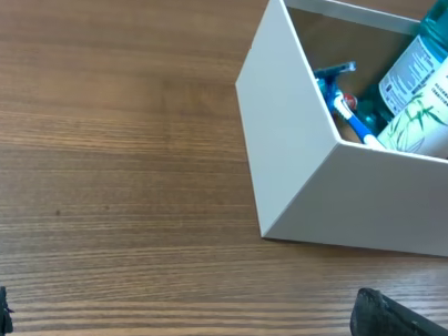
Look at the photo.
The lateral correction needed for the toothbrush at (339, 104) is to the right.
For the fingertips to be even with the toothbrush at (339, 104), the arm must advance 0.225 meters.
